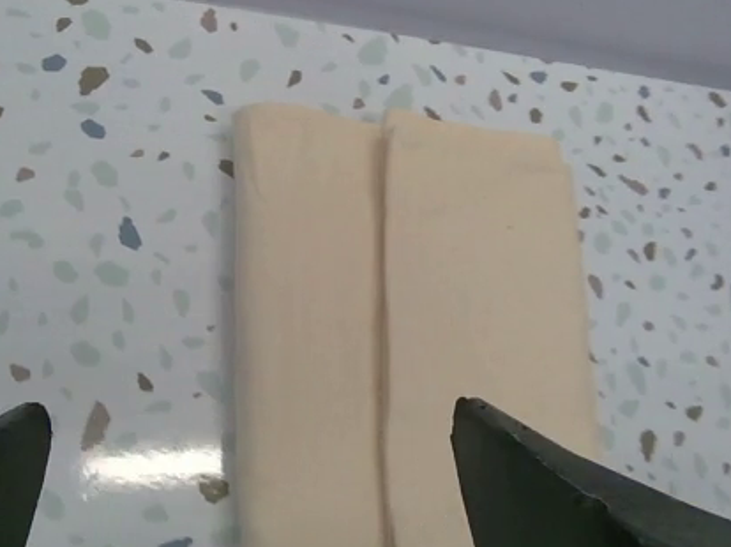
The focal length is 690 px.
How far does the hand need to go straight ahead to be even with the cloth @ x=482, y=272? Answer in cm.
About 22.6 centimeters.
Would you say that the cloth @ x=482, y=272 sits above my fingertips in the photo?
Yes.
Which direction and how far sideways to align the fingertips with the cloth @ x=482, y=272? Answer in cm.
13.5 centimeters right.
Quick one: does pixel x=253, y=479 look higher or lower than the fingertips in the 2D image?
Lower.
